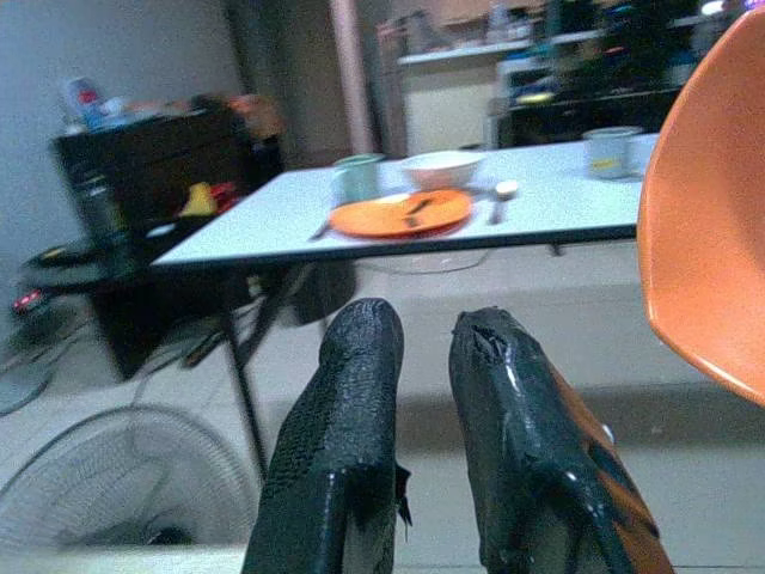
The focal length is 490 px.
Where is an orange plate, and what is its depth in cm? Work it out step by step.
Location: (378, 218)
Opposite edges: (333, 227), (470, 205)
Size in the image = √((470 - 333)² + (227 - 205)²) = 139 px
Physical size ≈ 21.6 cm
Distance from the camera = focal length × physical size / size in the image = 490 × 21.6 / 139 = 76.1 cm
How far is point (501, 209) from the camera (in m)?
0.780
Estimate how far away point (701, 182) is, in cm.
21.6
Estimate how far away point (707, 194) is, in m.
0.217
